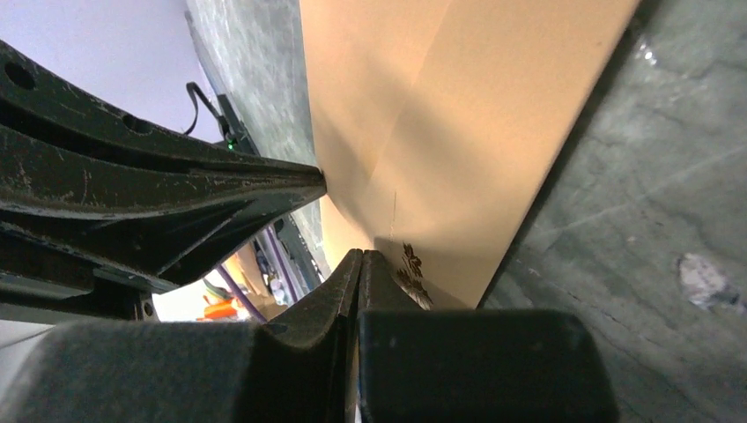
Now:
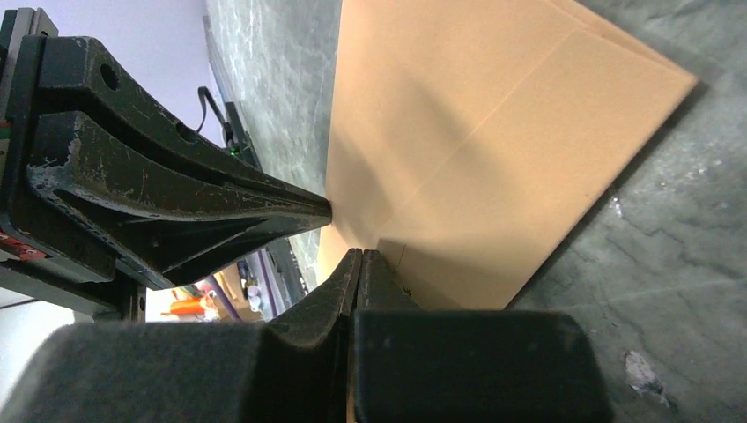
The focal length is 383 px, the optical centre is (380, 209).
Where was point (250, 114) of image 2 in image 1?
[241, 101]
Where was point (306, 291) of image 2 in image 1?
[318, 275]
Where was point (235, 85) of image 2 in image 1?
[223, 74]
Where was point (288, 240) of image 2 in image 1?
[295, 223]
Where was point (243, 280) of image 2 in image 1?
[265, 275]
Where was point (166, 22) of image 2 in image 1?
[149, 23]
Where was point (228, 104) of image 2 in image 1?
[220, 97]
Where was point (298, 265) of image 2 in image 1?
[307, 248]
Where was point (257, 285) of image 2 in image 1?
[279, 278]
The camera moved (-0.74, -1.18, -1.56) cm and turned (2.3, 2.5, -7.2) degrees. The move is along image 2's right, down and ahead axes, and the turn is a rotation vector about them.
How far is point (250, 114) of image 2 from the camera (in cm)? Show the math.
Match in image 1: (241, 101)
Lens distortion: small
With the camera's turn undone = (241, 101) rotated by (-2.3, -2.5, 7.2) degrees = (237, 98)
Shift in y = 98 - 114 = -16 px
Pixels from centre = 98 - 209 = -111 px
Depth = (focal length × move down - pixels from centre × move ahead) / shift = (383 × (-1.18) - (-111) × (-1.56)) / (-16) = (-451.94 - 173.16) / (-16) = -625.1 / (-16) = 39.1 cm
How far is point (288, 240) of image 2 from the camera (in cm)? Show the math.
Match in image 1: (295, 223)
Lens distortion: small
With the camera's turn undone = (295, 223) rotated by (-2.3, -2.5, 7.2) degrees = (275, 227)
Shift in x = 275 - 288 = -13 px
Pixels from centre = 275 - 380 = -105 px
Depth = (focal length × move right - pixels from centre × move ahead) / shift = (383 × (-0.74) - (-105) × (-1.56)) / (-13) = (-283.42 - 163.8) / (-13) = -447.22 / (-13) = 34.4 cm
